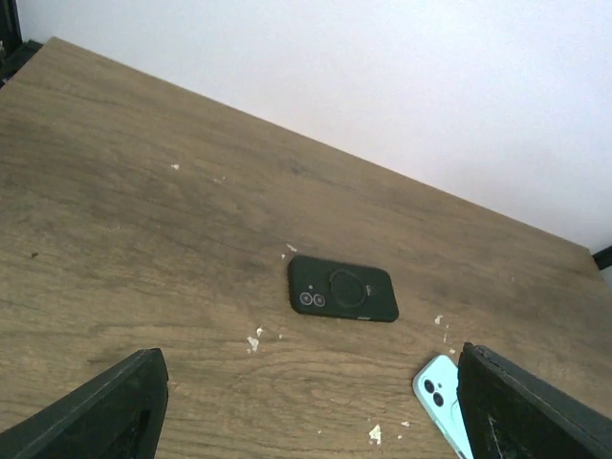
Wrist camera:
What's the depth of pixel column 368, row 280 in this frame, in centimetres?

50.3

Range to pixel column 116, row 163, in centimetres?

45.0

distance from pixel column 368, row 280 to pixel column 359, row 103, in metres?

0.280

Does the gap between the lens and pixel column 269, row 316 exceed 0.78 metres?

no

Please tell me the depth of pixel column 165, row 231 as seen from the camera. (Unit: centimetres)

42.9

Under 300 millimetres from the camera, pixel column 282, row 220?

no

